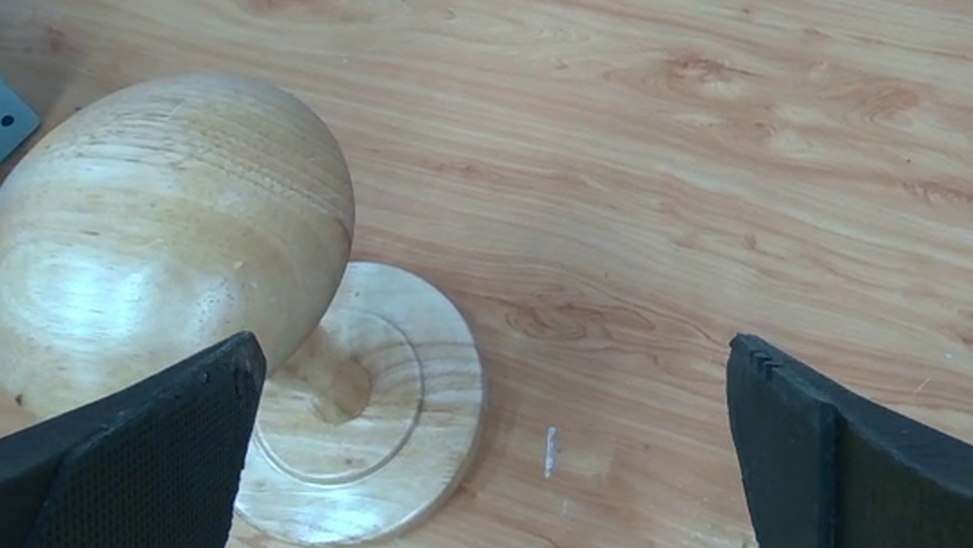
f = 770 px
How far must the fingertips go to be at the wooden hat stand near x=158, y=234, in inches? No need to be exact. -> 5 inches.
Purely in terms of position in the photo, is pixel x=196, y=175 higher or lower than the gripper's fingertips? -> Higher.
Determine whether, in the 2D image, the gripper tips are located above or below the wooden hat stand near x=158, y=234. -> Below.
